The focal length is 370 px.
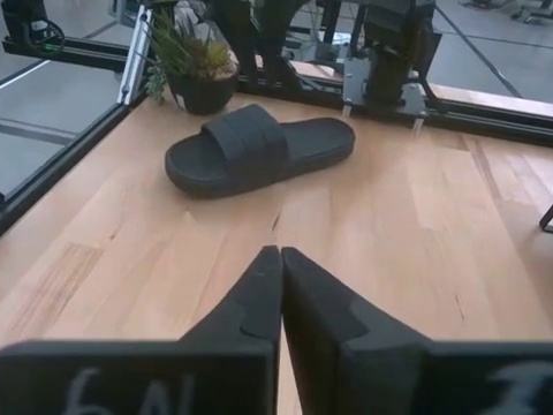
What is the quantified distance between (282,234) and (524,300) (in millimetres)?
216

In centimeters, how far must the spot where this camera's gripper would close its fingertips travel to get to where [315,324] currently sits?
3.7

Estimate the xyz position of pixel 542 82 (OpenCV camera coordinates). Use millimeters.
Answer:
(2346, -1109, 3437)

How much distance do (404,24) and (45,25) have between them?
55.9cm

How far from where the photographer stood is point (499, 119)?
0.599m

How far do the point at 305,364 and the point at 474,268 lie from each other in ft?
1.058

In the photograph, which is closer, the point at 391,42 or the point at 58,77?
the point at 391,42

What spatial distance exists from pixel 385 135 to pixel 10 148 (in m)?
1.992

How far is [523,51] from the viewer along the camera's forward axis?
4199 mm

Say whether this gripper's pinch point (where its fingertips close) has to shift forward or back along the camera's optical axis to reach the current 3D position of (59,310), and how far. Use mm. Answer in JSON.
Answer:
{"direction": "forward", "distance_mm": 151}

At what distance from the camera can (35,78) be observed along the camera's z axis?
2.426 metres

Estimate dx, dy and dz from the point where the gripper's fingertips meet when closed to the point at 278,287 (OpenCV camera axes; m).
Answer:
(-0.002, -0.001, -0.031)

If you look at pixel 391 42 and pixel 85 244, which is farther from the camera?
pixel 391 42

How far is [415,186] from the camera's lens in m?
0.449

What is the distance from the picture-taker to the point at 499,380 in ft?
0.117

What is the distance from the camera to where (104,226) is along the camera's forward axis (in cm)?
33.2

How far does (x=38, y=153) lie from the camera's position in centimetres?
178.1

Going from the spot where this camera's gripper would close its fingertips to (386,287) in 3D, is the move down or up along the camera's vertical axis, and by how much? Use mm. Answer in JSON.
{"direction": "down", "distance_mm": 51}

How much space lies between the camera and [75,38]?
624 mm

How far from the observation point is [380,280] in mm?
329

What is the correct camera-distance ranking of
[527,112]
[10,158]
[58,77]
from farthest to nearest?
[58,77] → [10,158] → [527,112]

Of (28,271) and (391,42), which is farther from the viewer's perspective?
(391,42)

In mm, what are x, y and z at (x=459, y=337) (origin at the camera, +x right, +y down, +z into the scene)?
(139, 100, 295)

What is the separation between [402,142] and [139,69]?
390 millimetres

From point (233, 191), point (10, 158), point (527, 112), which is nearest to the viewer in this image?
point (233, 191)

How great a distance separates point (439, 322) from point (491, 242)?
0.436 ft

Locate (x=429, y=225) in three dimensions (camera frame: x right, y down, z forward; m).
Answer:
(0.157, 0.019, 0.397)
